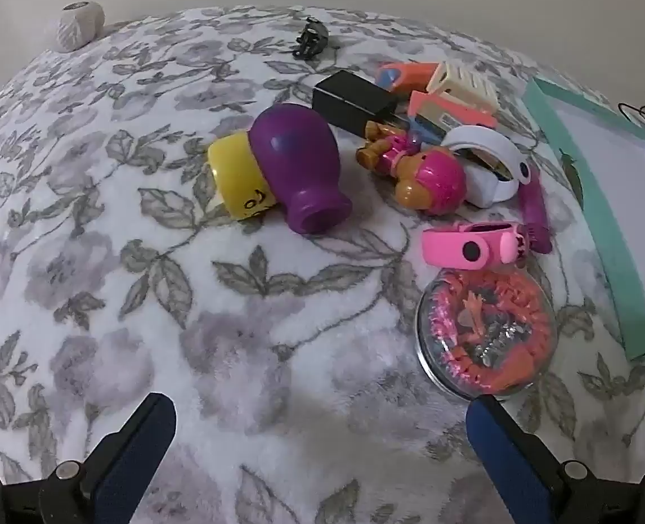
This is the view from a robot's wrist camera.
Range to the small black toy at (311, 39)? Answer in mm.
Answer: 284 mm
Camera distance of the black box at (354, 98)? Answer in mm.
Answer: 220 mm
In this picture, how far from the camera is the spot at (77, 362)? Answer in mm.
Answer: 142 mm
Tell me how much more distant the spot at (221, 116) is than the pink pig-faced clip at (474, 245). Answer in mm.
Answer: 120 mm
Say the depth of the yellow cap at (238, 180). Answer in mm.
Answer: 162 mm
